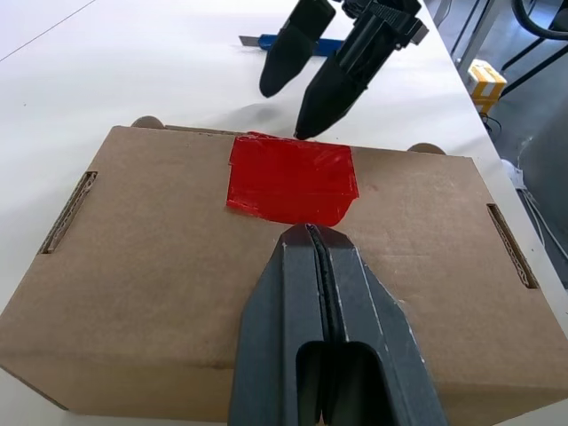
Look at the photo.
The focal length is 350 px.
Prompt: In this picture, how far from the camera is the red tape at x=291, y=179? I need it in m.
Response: 0.125 m

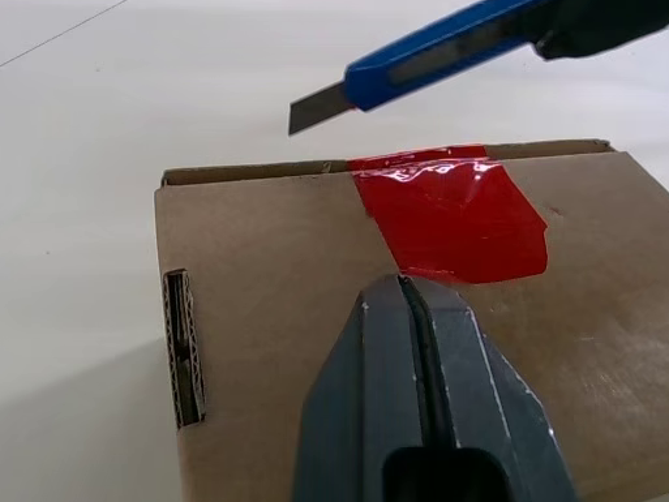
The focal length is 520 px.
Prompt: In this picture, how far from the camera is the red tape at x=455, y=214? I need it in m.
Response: 0.130 m

